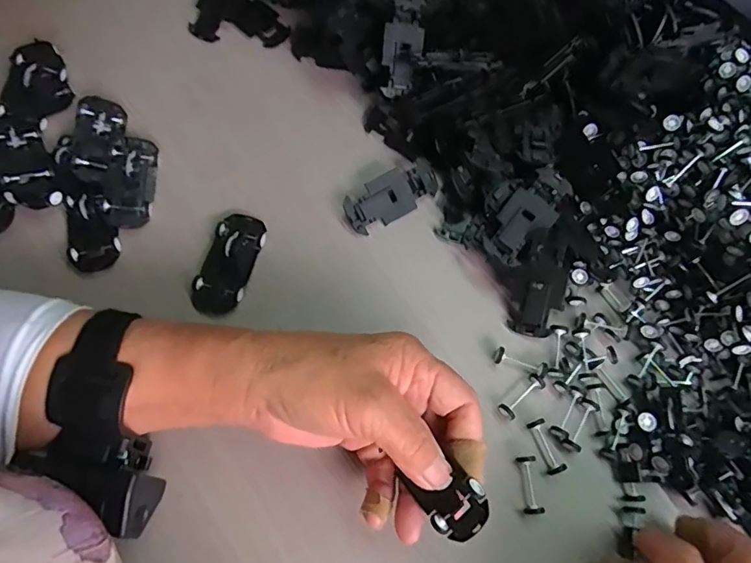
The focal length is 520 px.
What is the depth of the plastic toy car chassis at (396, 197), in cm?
34.0
